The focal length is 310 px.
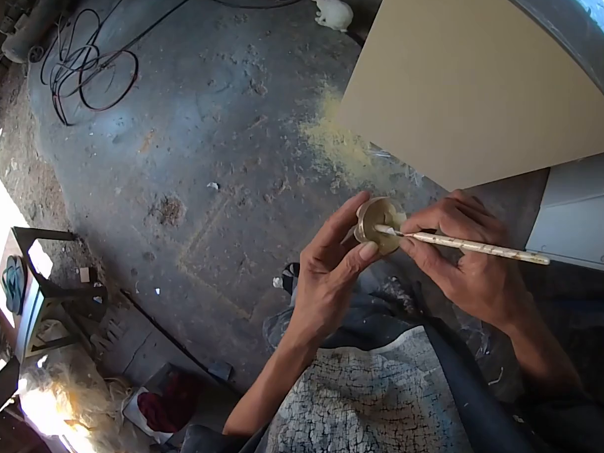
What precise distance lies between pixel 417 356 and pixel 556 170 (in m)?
1.676

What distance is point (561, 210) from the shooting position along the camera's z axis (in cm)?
120.6

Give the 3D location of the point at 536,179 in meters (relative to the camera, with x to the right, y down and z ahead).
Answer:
(1.463, -0.300, 1.475)

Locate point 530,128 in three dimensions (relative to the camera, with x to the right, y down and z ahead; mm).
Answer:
(1561, -680, 1576)

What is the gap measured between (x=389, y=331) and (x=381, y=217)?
170 millimetres

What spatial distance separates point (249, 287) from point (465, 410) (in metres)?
1.191

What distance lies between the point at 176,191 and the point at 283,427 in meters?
1.320

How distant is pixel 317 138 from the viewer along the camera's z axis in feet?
4.597

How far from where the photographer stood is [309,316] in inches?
11.95

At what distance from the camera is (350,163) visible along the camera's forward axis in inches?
55.35

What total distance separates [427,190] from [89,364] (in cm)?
205.0

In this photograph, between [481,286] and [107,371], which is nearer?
[481,286]

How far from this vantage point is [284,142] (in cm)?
138.4

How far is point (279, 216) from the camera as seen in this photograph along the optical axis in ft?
4.502

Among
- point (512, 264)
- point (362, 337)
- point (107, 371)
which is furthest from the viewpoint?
point (107, 371)

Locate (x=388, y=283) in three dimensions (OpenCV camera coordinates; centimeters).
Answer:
(16.4, 10.9, 55.9)

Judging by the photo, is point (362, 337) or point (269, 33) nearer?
point (362, 337)

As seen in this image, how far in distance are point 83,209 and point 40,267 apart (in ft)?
2.443

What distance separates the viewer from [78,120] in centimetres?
136.6

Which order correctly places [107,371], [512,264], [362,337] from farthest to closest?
[107,371], [362,337], [512,264]

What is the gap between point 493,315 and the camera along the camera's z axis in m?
0.210

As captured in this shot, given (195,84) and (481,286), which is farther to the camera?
(195,84)

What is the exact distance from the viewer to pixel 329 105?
141.0 cm
